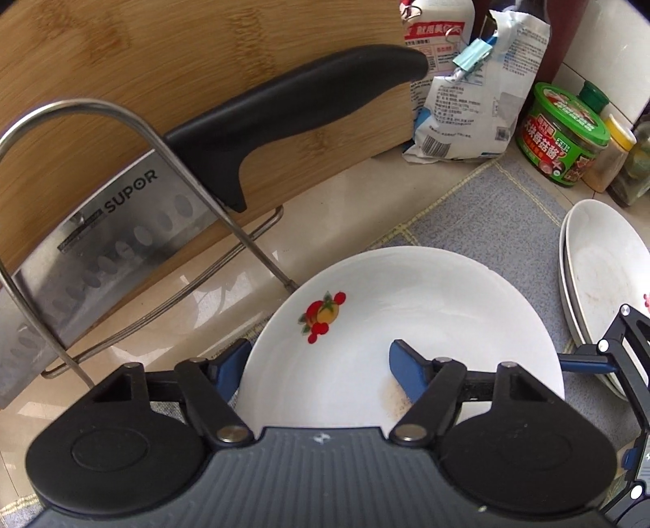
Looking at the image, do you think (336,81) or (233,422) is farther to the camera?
(336,81)

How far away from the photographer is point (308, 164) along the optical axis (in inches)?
5.58

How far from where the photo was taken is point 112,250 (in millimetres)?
95

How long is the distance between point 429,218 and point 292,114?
0.14 meters

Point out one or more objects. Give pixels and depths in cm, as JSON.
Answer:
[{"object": "white round ceramic plate", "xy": [427, 317], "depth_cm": 15.9}]

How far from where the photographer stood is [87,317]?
104 mm

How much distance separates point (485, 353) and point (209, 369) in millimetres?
142

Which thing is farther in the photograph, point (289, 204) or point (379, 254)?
point (289, 204)

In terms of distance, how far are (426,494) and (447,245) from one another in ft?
0.61

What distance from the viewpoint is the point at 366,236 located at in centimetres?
20.3

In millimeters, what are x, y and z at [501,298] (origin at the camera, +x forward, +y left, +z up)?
(146, -99, -15)

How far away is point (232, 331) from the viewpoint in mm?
170

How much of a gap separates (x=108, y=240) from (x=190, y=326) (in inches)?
3.54

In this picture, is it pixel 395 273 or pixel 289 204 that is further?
pixel 289 204

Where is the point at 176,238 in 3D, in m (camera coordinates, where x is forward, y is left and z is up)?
(0.114, 0.059, 0.013)

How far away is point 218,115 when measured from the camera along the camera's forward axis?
90 millimetres

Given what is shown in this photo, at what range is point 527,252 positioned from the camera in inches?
8.07

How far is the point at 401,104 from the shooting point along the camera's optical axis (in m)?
0.15
